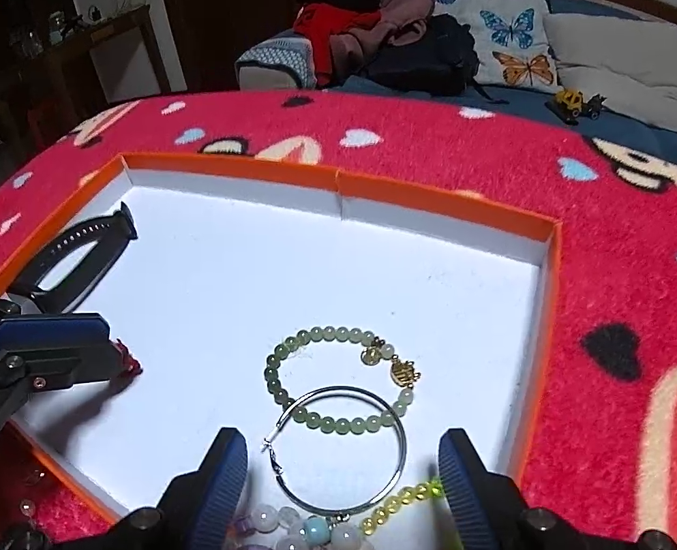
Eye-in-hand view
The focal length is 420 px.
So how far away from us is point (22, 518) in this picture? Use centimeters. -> ~12.5 cm
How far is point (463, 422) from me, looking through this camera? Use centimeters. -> ~14.5 cm
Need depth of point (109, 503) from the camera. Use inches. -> ~5.0 in
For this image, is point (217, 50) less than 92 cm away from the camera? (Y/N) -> N
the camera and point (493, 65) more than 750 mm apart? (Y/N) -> Y
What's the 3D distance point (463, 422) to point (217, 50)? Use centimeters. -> ~263.0 cm
